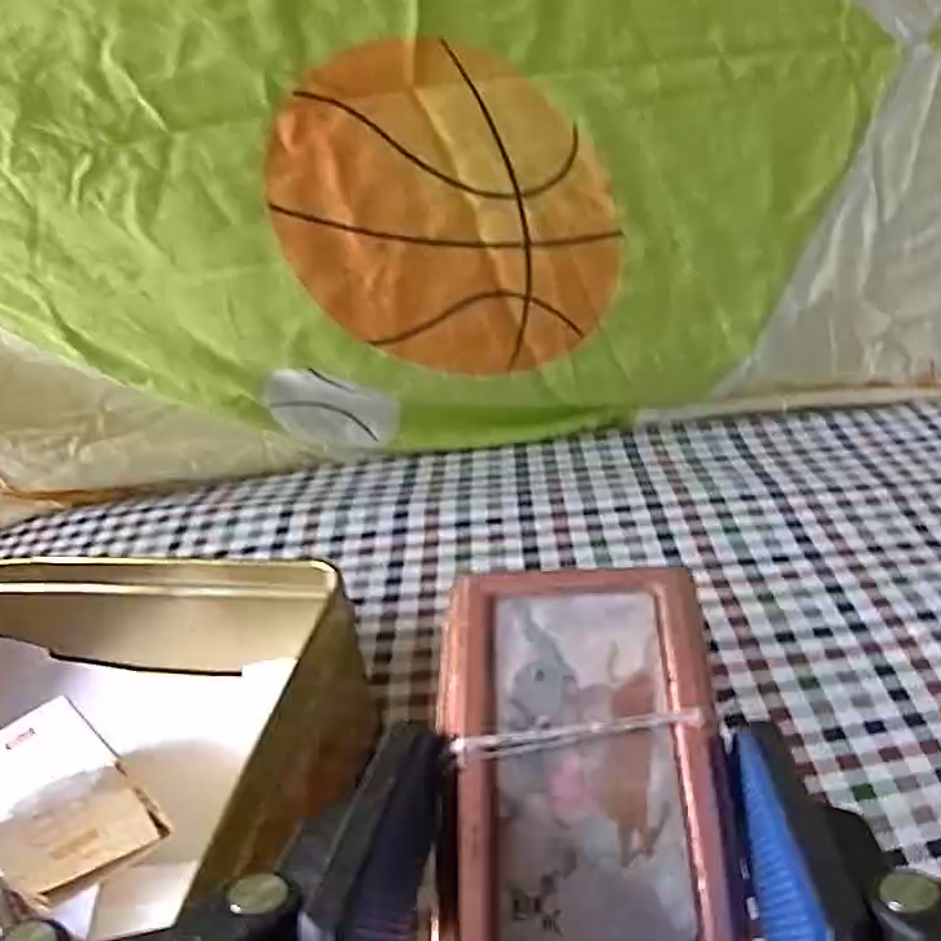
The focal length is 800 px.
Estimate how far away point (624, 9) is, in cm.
29.0
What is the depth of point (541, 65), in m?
0.295
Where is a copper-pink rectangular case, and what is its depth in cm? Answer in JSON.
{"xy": [587, 845], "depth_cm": 10.3}
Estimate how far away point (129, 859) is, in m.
0.155
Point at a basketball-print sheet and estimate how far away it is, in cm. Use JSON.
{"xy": [168, 66], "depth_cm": 25.5}
